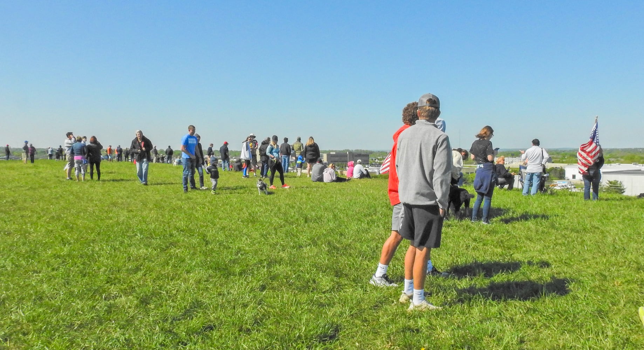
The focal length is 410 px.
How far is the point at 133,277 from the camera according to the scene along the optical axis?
446 cm

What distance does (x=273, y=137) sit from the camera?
531 inches

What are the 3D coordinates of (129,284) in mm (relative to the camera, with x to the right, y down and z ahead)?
(-1994, 1140, 4254)

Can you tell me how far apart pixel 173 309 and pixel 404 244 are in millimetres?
3428

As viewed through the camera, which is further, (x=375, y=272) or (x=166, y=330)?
(x=375, y=272)

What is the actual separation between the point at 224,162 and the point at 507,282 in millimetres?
22285

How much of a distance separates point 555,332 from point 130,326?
11.0 feet

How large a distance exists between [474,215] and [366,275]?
3865 millimetres

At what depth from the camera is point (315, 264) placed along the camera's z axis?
4906 millimetres

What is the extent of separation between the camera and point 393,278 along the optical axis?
4457 millimetres

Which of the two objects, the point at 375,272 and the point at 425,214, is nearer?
the point at 425,214

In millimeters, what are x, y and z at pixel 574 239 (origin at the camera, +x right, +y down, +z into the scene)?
(3814, 978, 6203)

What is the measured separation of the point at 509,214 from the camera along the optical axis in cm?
834

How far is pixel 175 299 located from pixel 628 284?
455cm

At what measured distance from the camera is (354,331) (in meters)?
3.21

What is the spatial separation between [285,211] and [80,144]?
411 inches

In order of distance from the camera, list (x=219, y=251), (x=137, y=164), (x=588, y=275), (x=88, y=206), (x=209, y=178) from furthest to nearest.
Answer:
(x=209, y=178), (x=137, y=164), (x=88, y=206), (x=219, y=251), (x=588, y=275)

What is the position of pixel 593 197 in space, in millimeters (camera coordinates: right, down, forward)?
(7476, 632, 11297)

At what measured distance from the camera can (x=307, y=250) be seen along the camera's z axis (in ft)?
18.1

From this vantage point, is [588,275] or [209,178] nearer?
[588,275]

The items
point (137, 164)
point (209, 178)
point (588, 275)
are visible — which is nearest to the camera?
point (588, 275)

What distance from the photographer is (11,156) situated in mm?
44344

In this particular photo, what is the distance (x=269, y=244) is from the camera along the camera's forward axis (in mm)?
5840
